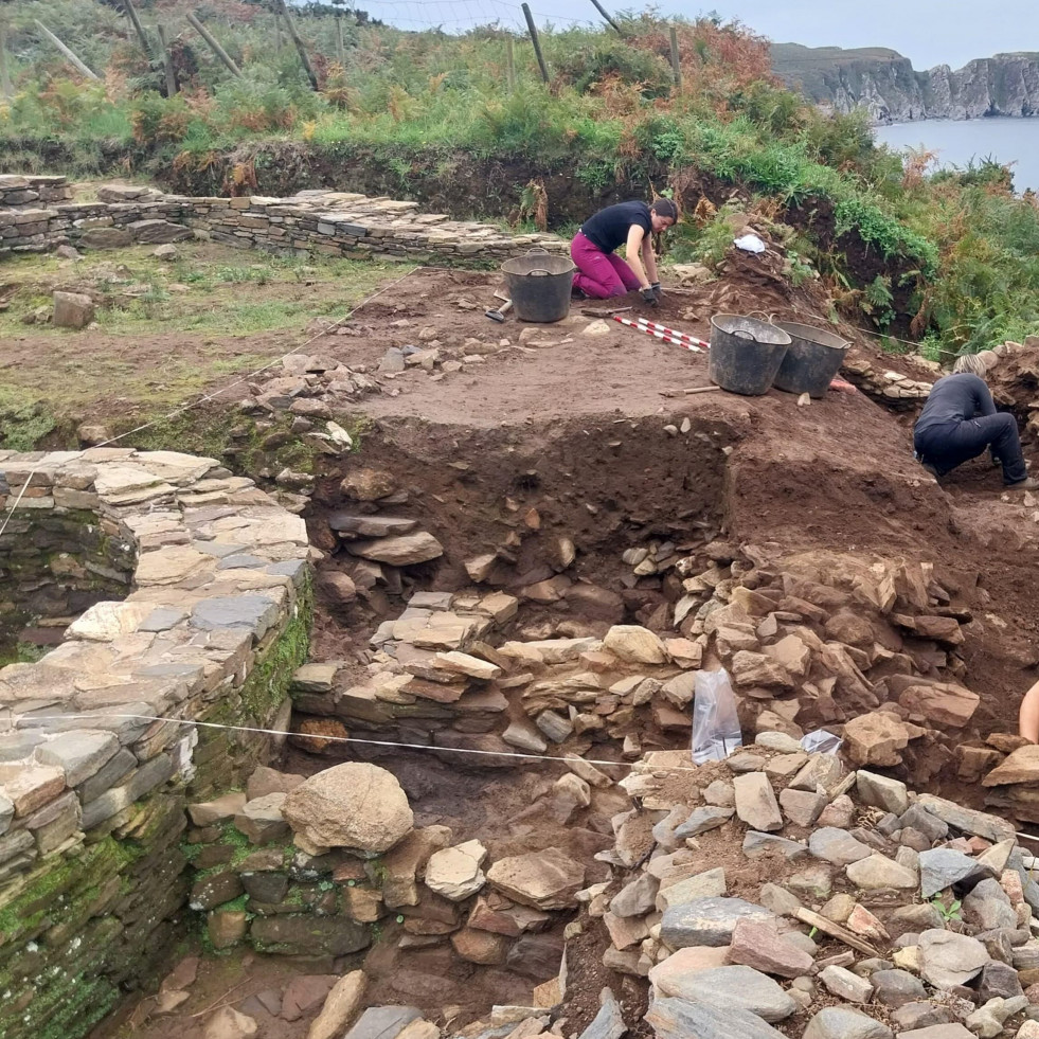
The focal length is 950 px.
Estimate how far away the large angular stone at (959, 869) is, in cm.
273.6
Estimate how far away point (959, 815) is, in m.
3.081
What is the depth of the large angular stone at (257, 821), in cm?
403.5
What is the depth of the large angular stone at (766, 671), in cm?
431.8
